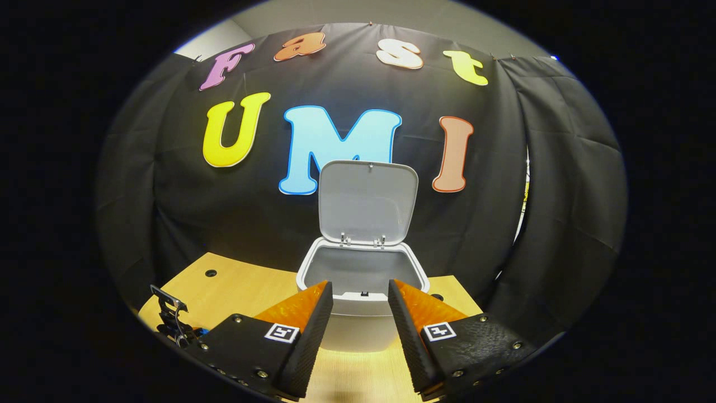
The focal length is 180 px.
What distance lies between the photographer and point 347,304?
0.206 meters

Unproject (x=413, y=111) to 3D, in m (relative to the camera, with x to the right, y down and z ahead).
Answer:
(0.172, -0.343, 0.476)

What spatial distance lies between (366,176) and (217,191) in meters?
0.551

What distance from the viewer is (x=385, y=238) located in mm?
379

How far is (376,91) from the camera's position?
1.491ft

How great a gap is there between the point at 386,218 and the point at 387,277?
0.197m

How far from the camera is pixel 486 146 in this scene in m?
0.514

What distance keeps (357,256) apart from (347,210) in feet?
0.417

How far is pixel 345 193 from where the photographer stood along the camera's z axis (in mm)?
339

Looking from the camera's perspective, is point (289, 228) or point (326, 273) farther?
point (289, 228)

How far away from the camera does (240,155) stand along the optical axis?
18.28 inches

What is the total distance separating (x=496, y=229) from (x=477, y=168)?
29.8cm

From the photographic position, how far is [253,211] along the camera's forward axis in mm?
526

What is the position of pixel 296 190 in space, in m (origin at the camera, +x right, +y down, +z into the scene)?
(-0.182, -0.056, 0.500)

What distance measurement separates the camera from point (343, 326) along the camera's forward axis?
228 millimetres

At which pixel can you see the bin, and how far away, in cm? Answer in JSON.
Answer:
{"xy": [306, 268], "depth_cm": 26.6}

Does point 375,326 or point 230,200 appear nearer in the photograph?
point 375,326

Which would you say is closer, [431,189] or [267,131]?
[267,131]
